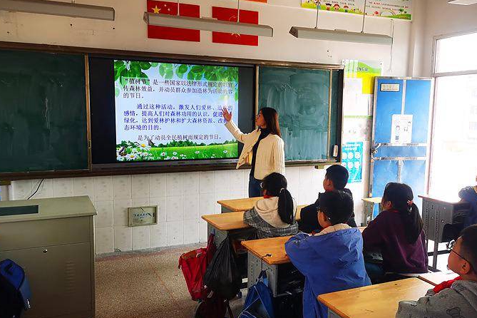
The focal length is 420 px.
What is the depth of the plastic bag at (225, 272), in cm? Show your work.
Opposite edges: (226, 236), (226, 300)
True size ≈ 40.3 cm
Apparent size = 300 - 236 = 64 px
Distance from the camera = focal length × true size / apparent size = 420 × 40.3 / 64 = 264.5 cm
